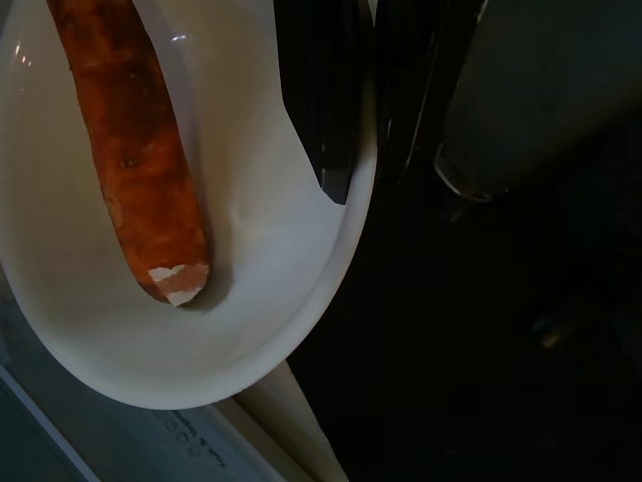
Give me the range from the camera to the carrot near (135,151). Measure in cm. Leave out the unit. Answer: 13.1
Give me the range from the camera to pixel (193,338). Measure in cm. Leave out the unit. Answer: 13.5
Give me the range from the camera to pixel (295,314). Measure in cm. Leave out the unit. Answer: 9.4
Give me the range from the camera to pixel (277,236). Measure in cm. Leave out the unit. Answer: 13.3
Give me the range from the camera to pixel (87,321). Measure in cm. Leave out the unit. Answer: 14.3
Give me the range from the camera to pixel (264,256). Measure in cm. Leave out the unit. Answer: 13.6
